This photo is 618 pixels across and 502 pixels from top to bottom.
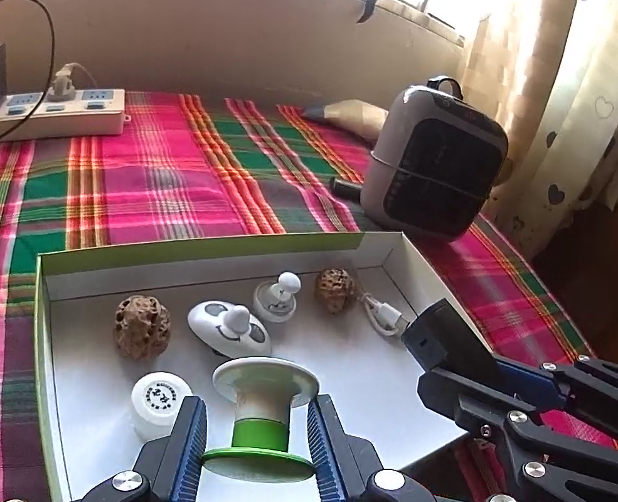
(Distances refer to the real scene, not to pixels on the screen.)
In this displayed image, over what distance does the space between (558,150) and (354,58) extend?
1.732 ft

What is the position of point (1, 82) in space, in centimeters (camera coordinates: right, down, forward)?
(-29.5, -18.8, 27.1)

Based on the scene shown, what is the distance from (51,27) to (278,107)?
1.132 feet

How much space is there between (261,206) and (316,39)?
381mm

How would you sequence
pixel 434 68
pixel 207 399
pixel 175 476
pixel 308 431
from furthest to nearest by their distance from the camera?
pixel 434 68 → pixel 207 399 → pixel 308 431 → pixel 175 476

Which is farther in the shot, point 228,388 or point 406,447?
point 406,447

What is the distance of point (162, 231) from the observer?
0.809ft

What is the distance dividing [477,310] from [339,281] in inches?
6.12

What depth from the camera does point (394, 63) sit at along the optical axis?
0.61 m

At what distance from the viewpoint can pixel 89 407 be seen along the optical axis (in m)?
0.14

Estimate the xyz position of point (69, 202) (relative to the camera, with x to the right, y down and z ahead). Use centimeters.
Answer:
(-17.0, -4.1, 24.0)

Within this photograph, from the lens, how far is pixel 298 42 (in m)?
0.54

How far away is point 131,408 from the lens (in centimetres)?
13.7

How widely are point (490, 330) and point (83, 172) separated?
1.174ft

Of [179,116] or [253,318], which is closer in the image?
[253,318]

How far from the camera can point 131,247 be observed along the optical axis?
18.2 centimetres

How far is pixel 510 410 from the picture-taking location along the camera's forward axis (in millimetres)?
124

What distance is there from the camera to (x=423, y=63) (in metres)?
0.63

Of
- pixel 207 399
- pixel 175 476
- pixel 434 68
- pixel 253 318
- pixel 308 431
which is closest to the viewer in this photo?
pixel 175 476

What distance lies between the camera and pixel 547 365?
0.481 feet

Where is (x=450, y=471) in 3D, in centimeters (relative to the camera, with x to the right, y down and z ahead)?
(8.6, 12.1, 18.4)

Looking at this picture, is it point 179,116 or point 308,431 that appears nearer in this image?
point 308,431

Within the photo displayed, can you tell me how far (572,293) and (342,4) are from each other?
2.993 feet
